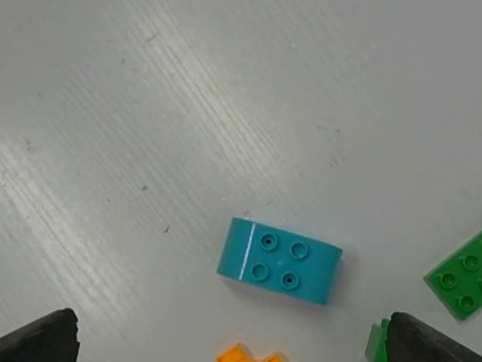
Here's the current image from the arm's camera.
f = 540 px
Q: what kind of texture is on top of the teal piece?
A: round raised studs
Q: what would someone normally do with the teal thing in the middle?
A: it's a toy brick for snapping together with others to build things.
Q: Longest visible extent of the cyan brick @ (280,260)? (in cm)
A: 5.9 cm
Q: How wide does the cyan brick @ (280,260) measure? (in cm)
A: 3.2 cm
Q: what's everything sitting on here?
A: a scuffed, pale grey surface
Q: Depth estimate for the cyan brick @ (280,260), please. (in cm)
A: 27.7 cm
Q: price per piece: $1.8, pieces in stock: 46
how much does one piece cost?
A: each piece costs $1.8.
